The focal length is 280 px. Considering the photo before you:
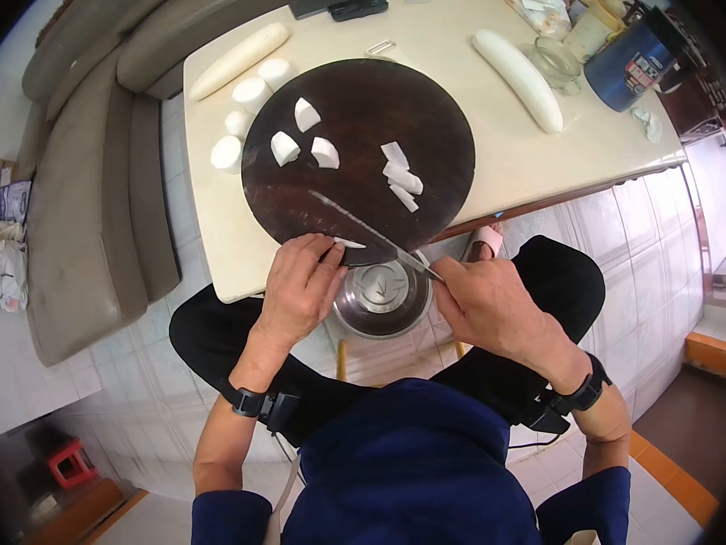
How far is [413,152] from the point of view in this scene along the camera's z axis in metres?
0.32

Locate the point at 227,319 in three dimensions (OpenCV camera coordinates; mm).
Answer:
(-231, 79, 432)

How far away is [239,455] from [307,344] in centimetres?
54.6

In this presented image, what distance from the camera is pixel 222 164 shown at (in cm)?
35.7

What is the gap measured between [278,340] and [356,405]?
0.18m

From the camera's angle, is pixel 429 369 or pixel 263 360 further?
pixel 429 369

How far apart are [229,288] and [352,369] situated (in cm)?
58.5

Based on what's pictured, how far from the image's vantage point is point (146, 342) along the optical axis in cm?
95.6

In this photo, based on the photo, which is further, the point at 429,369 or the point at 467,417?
the point at 429,369

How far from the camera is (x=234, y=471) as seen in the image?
27.3cm

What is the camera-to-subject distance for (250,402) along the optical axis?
0.975 ft

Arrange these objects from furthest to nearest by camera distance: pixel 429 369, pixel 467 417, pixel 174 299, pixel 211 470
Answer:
1. pixel 174 299
2. pixel 429 369
3. pixel 467 417
4. pixel 211 470

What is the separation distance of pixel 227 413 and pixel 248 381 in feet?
0.17

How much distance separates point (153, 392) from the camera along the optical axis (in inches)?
38.19

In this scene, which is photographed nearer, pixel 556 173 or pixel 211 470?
pixel 211 470

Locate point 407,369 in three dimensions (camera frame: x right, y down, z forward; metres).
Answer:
(0.142, 0.303, 0.836)

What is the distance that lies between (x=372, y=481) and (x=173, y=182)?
1.23 meters

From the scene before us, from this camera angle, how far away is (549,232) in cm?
80.3

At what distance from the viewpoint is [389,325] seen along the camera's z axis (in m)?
0.83

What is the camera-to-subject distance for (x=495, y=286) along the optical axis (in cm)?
20.9

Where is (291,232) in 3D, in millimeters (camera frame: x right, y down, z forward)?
(-88, -51, 338)

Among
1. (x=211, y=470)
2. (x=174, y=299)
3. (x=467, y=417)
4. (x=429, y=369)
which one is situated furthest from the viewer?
(x=174, y=299)

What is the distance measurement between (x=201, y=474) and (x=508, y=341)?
0.38 meters
